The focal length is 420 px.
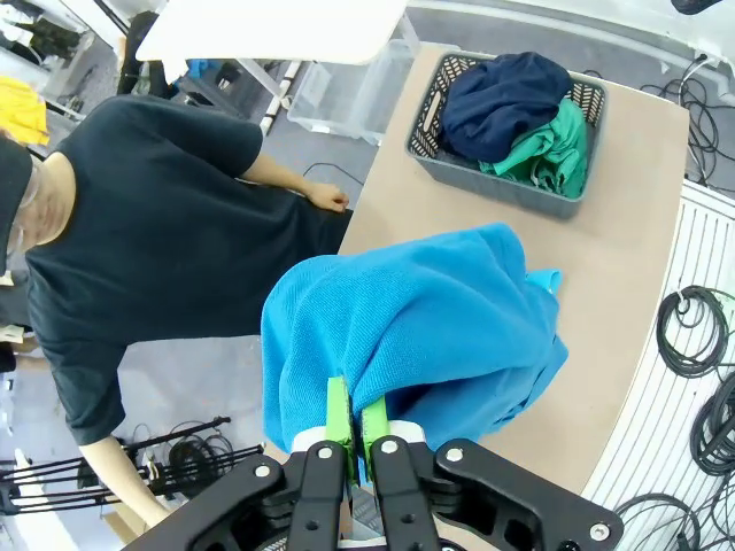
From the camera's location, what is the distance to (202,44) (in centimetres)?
115.7

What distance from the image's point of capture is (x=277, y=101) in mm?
2110

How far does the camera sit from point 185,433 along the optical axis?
63.94 inches

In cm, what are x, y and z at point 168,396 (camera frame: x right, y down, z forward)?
(-113.5, 67.6, 212.4)

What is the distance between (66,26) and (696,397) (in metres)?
6.25

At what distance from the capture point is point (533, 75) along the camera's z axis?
538 millimetres

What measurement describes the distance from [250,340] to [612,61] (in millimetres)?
2167

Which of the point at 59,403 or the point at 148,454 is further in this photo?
the point at 59,403

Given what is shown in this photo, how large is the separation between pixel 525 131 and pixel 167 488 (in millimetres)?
1747

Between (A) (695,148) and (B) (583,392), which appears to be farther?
(A) (695,148)

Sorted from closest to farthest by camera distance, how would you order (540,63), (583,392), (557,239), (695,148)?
(540,63), (583,392), (557,239), (695,148)

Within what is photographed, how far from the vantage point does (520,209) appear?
2.283ft

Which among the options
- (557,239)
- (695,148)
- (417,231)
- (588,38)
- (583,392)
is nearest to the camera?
(583,392)

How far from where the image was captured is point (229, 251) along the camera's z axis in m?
0.73

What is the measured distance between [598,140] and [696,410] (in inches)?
22.79

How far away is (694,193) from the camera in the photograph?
2.235ft

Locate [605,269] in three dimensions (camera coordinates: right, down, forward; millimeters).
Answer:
(405, -16, 623)

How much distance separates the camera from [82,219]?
20.52 inches

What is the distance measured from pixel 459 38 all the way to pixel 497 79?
1.54 m

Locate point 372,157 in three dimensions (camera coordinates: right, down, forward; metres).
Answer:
(0.027, -0.558, 1.867)

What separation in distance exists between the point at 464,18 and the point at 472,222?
1.66m

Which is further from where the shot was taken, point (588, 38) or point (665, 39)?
point (588, 38)

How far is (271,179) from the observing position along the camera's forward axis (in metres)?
0.84
